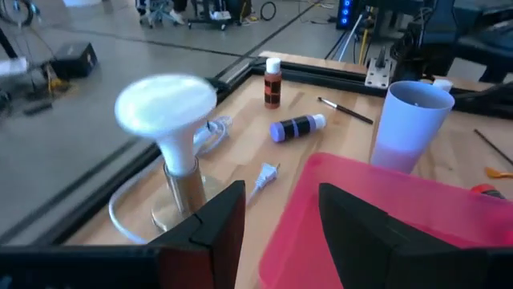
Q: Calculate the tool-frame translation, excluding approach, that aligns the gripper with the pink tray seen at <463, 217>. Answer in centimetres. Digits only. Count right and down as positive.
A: (22.8, 12.4)
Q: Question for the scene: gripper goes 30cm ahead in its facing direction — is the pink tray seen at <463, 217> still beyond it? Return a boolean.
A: False
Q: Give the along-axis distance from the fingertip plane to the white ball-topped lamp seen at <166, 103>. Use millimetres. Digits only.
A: 133
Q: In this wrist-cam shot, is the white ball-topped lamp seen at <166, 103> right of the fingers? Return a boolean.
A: False
